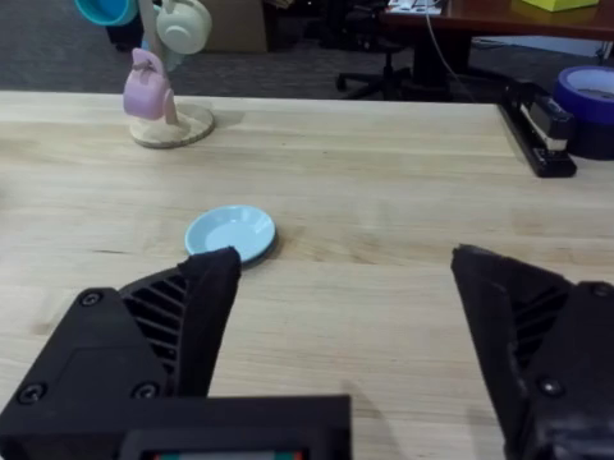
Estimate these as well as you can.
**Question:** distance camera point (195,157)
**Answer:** Estimated at 545 millimeters.

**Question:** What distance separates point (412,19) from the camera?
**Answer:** Depth: 1244 millimeters.

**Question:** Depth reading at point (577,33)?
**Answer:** It's 1136 millimeters away.

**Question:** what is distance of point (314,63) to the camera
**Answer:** It's about 3027 millimeters away.

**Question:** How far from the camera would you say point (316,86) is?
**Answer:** 2755 millimeters, roughly.

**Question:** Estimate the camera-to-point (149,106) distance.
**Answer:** 517 millimeters.

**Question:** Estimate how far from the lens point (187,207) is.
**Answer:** I'd estimate 474 millimeters.

